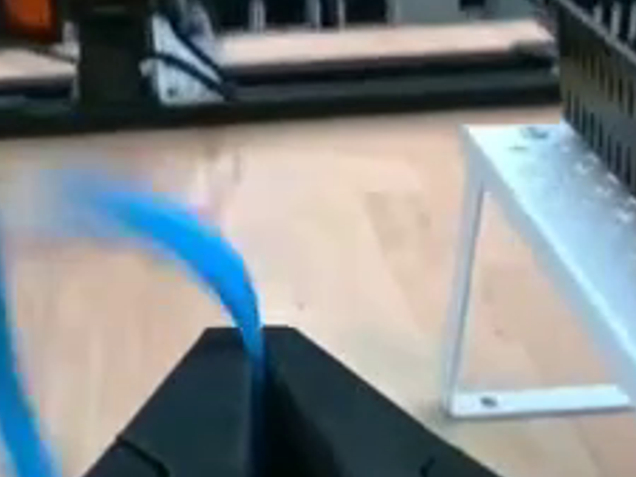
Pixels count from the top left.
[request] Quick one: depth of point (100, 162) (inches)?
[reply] It's about 25.1in away.
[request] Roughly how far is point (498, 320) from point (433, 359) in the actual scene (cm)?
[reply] approx 5.0cm
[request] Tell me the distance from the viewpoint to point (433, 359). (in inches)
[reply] Roughly 18.5in from the viewpoint.
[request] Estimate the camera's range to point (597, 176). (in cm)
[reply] 34.0cm from the camera.
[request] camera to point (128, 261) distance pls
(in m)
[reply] Looks like 0.533m.
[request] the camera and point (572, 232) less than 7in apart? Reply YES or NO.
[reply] NO
